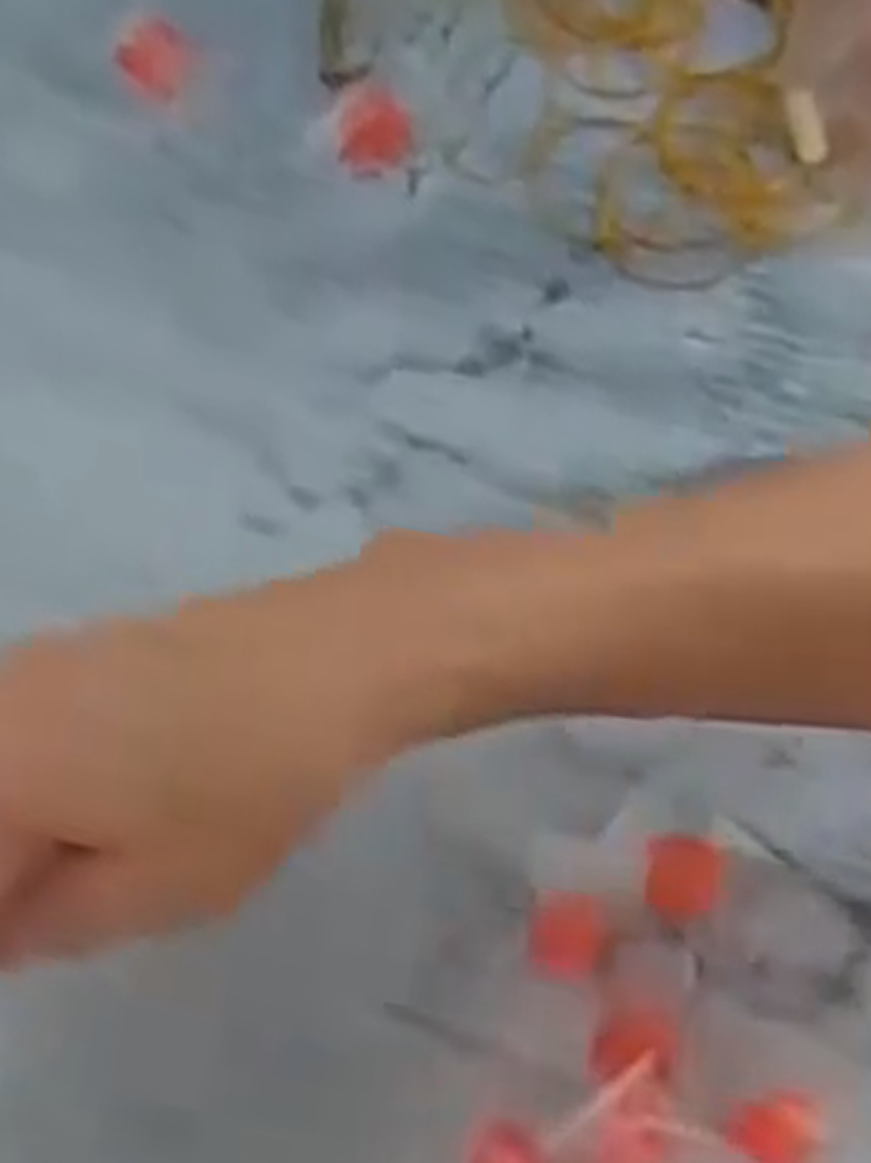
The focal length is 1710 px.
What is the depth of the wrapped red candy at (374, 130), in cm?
53.4
